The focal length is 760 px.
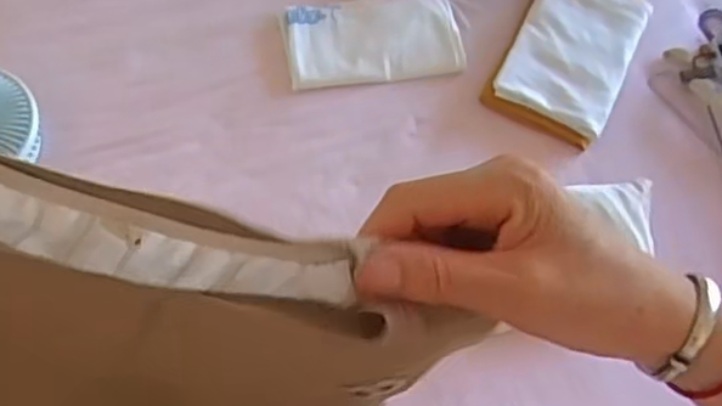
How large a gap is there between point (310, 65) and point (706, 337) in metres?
0.839

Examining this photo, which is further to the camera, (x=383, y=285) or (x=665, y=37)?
(x=665, y=37)

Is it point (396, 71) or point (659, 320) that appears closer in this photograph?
point (659, 320)

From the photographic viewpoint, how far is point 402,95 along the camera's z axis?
3.518 ft

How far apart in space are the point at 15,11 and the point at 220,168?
0.436 metres

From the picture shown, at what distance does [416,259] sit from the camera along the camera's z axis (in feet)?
0.905

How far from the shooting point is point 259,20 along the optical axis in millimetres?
1118

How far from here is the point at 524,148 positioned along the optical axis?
103.6 cm

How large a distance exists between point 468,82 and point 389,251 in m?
0.836

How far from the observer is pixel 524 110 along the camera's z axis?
105.1 cm

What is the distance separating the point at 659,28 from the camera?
3.796 ft

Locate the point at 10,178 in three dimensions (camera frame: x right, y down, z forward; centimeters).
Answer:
(-11.1, -0.8, 23.3)

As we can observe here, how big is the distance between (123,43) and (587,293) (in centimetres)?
96.3

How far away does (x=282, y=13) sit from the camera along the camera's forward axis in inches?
44.07

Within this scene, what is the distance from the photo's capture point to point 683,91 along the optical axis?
1091 millimetres

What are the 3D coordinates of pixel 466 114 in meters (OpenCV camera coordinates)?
(0.143, -0.122, 1.057)

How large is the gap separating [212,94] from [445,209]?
0.824 m

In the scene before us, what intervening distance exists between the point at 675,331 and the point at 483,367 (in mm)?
628

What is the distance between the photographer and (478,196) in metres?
0.285

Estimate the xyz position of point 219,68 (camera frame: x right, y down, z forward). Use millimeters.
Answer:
(-205, -193, 1078)

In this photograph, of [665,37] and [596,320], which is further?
[665,37]
